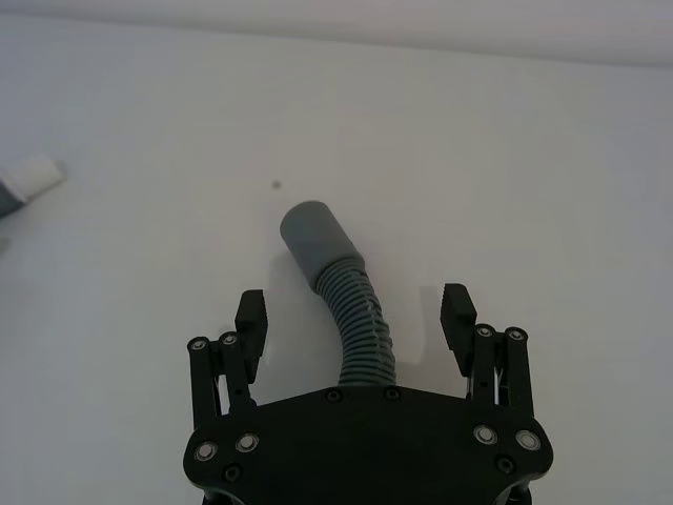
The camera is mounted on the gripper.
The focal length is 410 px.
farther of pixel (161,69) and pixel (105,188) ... Pixel (161,69)
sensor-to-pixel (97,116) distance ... 287 millimetres
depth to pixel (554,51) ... 322 millimetres
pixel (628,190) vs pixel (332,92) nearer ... Pixel (628,190)
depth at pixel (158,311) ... 198 millimetres
